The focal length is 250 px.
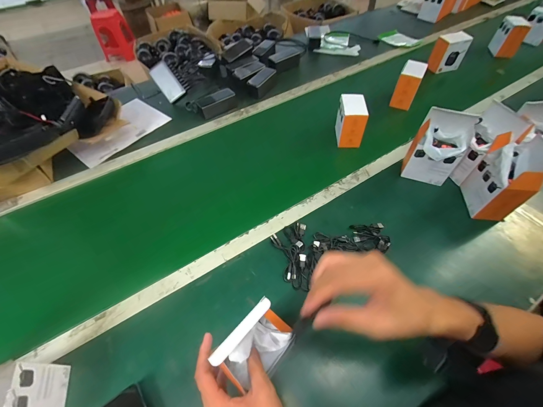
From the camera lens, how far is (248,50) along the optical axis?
3.314 ft

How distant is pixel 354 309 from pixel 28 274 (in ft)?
3.35

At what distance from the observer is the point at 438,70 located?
97.1cm

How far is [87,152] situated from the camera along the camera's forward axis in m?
0.75

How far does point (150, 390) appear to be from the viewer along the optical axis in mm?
401

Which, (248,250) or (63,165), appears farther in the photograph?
(63,165)

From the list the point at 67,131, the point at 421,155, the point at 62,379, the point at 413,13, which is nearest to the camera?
the point at 62,379

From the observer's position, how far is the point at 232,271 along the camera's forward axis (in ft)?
1.69

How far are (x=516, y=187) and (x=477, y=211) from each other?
8.4 cm

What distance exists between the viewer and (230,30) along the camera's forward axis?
2185mm

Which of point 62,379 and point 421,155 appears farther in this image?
point 421,155

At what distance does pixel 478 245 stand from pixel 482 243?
0.01 m

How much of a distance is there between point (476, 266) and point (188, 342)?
0.58 m

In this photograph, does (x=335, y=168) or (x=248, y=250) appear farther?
(x=335, y=168)

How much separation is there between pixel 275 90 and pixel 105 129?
0.63 meters

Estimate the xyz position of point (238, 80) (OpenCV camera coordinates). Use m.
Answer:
(-0.120, -0.454, 0.915)

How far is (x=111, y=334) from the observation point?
45.1cm

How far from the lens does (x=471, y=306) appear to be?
0.31m

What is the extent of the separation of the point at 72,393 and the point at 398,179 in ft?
2.56

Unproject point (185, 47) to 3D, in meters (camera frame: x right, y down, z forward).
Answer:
(-0.622, -1.130, 1.796)

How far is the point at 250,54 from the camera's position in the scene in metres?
1.03

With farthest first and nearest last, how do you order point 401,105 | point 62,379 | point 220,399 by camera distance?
point 401,105, point 62,379, point 220,399

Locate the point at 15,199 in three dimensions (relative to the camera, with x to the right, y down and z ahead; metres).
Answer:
(-0.666, -0.011, 0.645)
